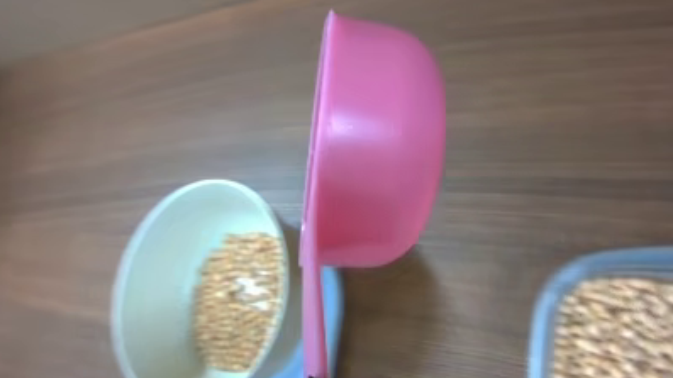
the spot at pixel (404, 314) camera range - 0.413 m.
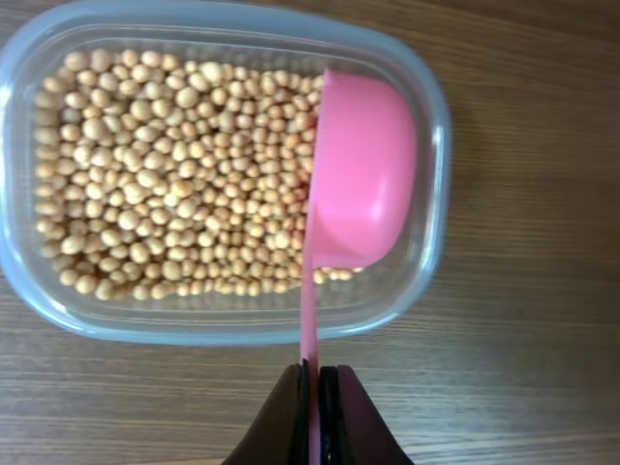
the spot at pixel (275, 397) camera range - 0.076 m.
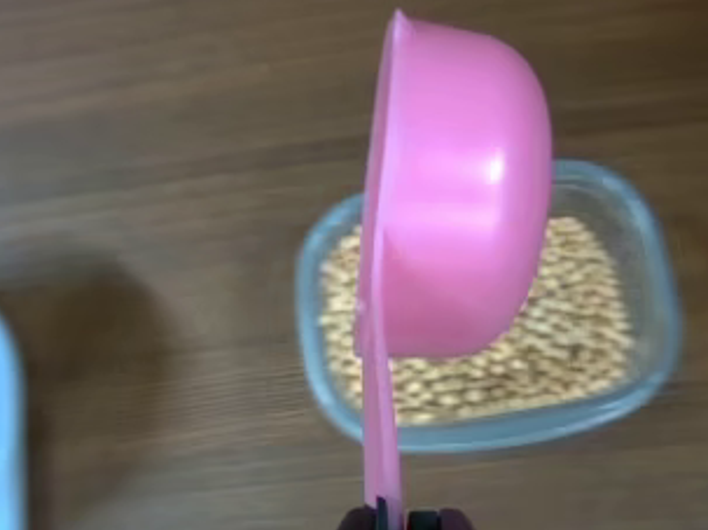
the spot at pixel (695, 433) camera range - 0.364 m.
